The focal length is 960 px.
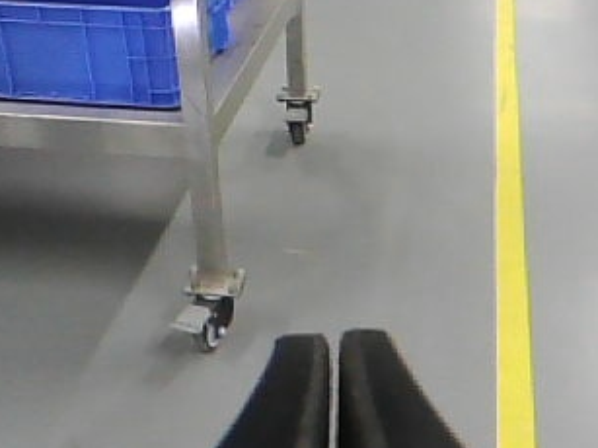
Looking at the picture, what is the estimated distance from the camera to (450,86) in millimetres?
2401

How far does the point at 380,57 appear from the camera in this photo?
8.438ft

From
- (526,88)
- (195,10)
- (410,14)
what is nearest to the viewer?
(195,10)

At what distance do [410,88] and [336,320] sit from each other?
94.6 cm

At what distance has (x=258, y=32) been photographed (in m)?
1.729

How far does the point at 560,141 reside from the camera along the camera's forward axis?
2134 millimetres

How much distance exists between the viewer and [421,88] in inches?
94.30

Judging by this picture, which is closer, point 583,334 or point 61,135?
point 61,135

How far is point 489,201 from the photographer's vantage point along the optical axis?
6.300 feet

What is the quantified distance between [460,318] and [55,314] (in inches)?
26.99

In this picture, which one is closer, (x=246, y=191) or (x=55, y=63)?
(x=55, y=63)

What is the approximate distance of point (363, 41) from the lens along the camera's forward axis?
105.05 inches

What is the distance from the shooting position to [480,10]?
285.1cm

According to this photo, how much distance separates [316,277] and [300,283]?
0.108 ft

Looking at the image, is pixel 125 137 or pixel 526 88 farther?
pixel 526 88

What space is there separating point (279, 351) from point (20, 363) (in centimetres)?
153.7

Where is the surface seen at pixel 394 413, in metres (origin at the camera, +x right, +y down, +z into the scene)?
(0.009, 0.018, 0.095)

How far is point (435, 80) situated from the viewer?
242.6 cm

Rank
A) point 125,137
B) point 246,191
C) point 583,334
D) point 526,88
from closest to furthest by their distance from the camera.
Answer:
point 125,137 → point 583,334 → point 246,191 → point 526,88

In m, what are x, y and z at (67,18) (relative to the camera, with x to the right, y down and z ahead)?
(-0.342, -0.304, 1.424)

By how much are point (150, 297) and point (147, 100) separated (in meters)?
0.391

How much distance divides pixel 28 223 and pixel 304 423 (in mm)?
1910

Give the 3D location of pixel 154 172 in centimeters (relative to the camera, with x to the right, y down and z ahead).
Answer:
(-31.1, -11.2, 208.6)
